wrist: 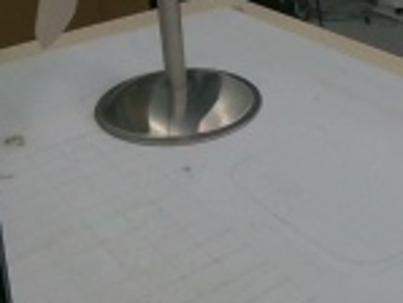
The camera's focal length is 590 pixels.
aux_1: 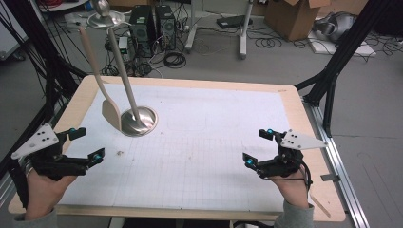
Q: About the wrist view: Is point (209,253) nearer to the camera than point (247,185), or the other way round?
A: It looks like point (209,253) is nearer.
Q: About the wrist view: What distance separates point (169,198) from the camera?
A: Looks like 416 mm.
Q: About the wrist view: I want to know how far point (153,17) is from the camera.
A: 779 mm or so.
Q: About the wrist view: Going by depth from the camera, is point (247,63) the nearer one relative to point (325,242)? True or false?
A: False
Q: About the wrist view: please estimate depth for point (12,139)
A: Somewhere near 512 mm.
